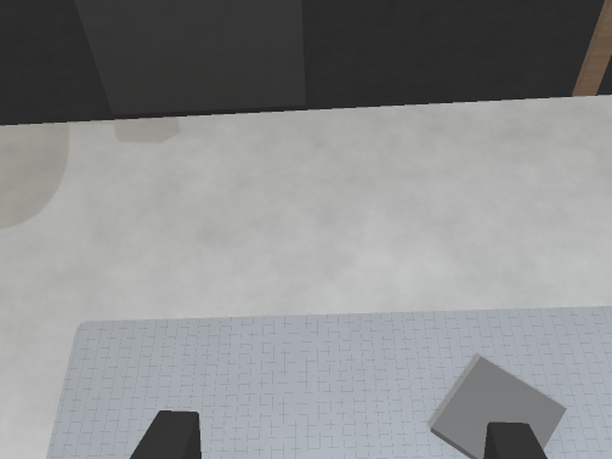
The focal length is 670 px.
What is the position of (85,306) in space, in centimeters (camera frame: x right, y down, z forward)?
(-17.5, 6.1, 54.1)

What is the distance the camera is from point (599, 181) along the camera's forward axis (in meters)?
0.608

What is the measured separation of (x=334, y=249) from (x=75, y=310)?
0.699ft

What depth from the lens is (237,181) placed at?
24.51 inches

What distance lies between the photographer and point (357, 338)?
51.3 cm

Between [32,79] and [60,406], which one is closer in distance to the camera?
[60,406]

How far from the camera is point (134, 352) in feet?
1.682

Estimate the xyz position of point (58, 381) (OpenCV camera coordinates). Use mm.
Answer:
(-181, 112, 500)

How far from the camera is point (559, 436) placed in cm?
45.8

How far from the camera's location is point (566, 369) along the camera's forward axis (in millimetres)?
490

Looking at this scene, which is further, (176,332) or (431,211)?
(431,211)

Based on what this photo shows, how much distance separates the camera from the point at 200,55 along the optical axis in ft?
6.433

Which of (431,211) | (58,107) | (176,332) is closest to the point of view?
(176,332)

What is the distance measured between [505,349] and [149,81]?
5.656 ft

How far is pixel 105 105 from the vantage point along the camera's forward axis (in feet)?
7.065

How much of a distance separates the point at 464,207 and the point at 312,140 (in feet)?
0.529

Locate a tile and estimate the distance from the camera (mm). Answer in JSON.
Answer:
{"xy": [493, 402], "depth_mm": 468}

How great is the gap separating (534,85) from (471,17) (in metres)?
0.409
